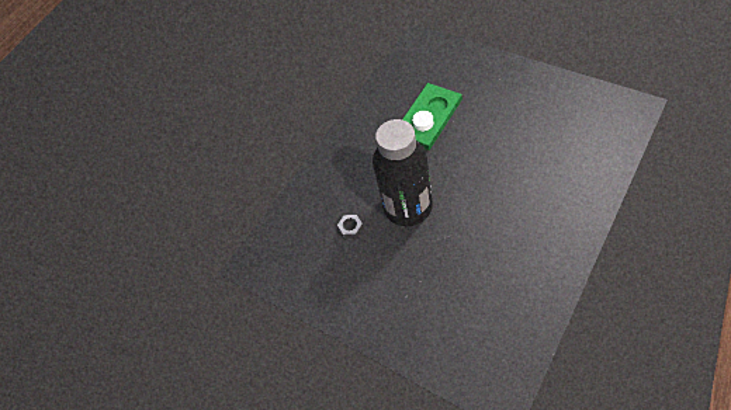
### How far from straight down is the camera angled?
approximately 33 degrees

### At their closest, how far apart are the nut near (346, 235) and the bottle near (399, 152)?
approximately 0.023 meters

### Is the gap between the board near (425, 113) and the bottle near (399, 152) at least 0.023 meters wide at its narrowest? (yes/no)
yes

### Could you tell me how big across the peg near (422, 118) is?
approximately 0.019 meters

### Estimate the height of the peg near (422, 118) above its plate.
approximately 0.007 meters

